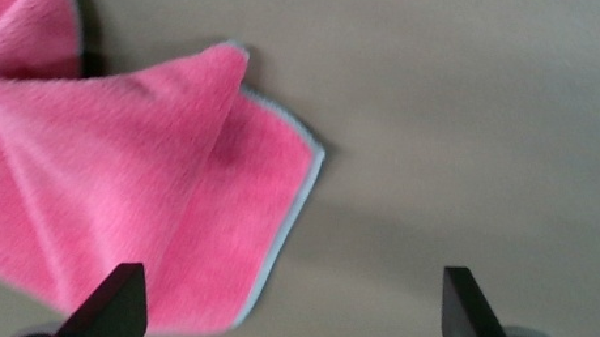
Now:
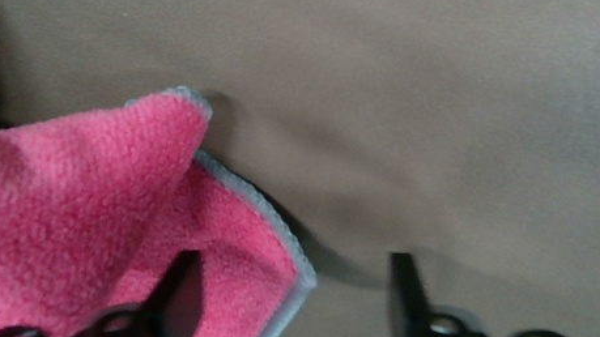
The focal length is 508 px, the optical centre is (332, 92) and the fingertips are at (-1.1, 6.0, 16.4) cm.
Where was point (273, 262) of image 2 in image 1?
[295, 153]
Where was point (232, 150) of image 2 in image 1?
[263, 82]
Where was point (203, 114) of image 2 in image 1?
[244, 56]
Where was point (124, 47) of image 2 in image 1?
[188, 21]
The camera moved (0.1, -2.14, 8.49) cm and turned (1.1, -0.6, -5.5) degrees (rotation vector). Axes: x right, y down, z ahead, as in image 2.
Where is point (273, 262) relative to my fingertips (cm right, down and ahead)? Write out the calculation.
In image 1: (295, 153)
Lens distortion: small
With the camera's turn undone = (295, 153) rotated by (-1.1, 0.6, 5.5) degrees = (294, 159)
Parallax in y = 159 - 262 = -103 px
Pixels from centre = 159 - 92 = 67 px
Depth = (focal length · move down - pixels from centre · move ahead) / parallax = (508 · (-2.14) - 67 · 8.49) / (-103) = (-1087.12 - 568.83) / (-103) = -1655.95 / (-103) = 16.1 cm
Right of the camera = (x - centre x) · depth / focal length = (273 - 332) · 16.1 / 508 = -1.9 cm
Down from the camera = (y - centre y) · depth / focal length = (262 - 92) · 16.1 / 508 = 5.4 cm
From the fingertips = (right, down, depth) - fingertips = (-1.9, 5.4, 16.1) - (-1.1, 6.0, 16.4) = (-0.8, -0.6, -0.3) cm
Between the fingers? yes
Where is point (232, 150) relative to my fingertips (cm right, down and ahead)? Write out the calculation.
In image 1: (263, 82)
Lens distortion: small
With the camera's turn undone = (263, 82) rotated by (-1.1, 0.6, 5.5) degrees = (269, 85)
Parallax in y = 85 - 150 = -65 px
Pixels from centre = 85 - 92 = -7 px
Depth = (focal length · move down - pixels from centre · move ahead) / parallax = (508 · (-2.14) - (-7) · 8.49) / (-65) = (-1087.12 - (-59.43)) / (-65) = -1027.69 / (-65) = 15.8 cm
Right of the camera = (x - centre x) · depth / focal length = (232 - 332) · 15.8 / 508 = -3.1 cm
Down from the camera = (y - centre y) · depth / focal length = (150 - 92) · 15.8 / 508 = 1.8 cm
From the fingertips = (right, down, depth) - fingertips = (-3.1, 1.8, 15.8) - (-1.1, 6.0, 16.4) = (-2.0, -4.2, -0.6) cm
Between the fingers? no
